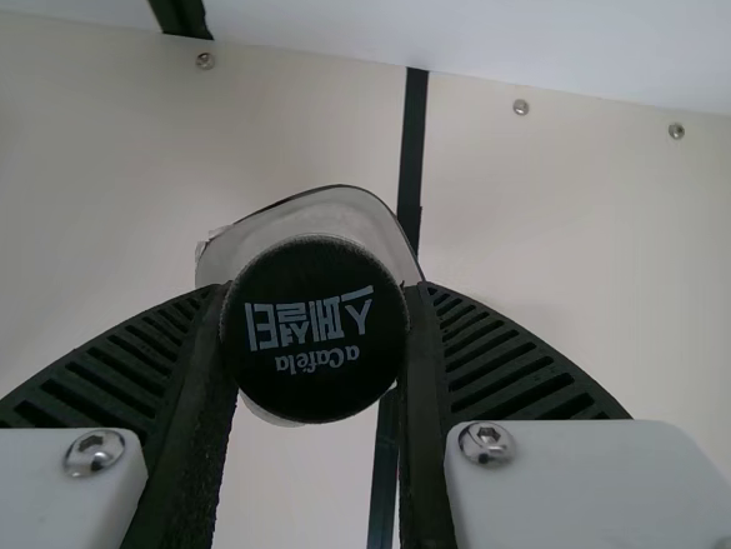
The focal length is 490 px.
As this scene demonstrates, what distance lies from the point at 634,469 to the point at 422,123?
364 millimetres

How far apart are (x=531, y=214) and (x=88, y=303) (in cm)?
34.4

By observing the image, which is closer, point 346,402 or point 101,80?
point 346,402

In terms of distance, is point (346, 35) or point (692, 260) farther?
point (692, 260)

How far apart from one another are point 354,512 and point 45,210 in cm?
31.3

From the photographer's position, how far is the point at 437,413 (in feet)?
0.253

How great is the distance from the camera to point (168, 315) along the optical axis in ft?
0.341

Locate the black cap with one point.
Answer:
[314, 328]

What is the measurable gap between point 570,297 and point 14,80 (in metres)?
0.460

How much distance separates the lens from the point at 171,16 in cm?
35.6

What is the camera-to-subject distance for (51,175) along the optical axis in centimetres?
35.4

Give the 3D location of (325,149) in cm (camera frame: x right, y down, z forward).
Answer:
(-3.1, -9.8, 38.2)

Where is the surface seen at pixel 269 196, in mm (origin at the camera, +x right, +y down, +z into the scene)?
(-73, -59, 372)

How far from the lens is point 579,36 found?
0.341 m

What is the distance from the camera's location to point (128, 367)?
86 millimetres

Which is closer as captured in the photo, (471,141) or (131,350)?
(131,350)

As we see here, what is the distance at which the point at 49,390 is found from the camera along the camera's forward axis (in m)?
0.080

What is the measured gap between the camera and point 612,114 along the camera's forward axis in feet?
1.369
